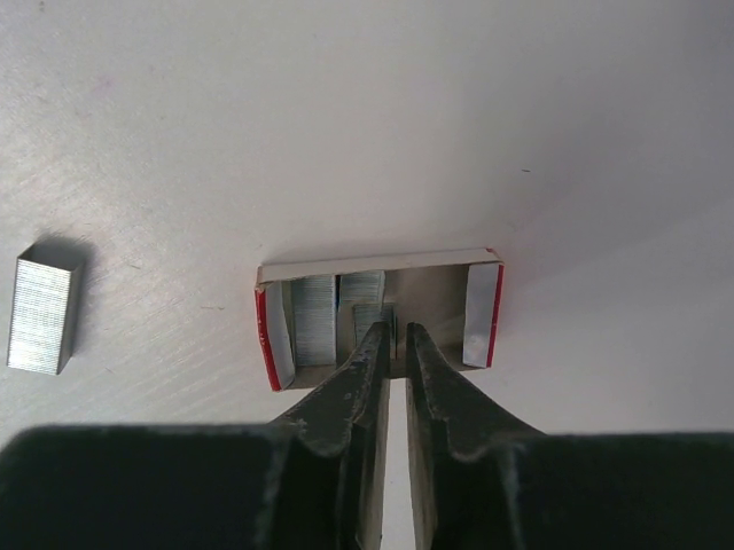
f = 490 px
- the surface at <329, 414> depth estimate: 8.2 centimeters
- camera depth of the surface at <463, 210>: 13.6 centimeters
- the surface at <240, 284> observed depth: 14.0 centimeters
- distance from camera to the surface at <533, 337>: 16.1 centimeters
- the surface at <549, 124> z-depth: 12.7 centimeters
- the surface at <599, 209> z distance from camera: 14.0 centimeters
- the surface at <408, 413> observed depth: 13.5 centimeters
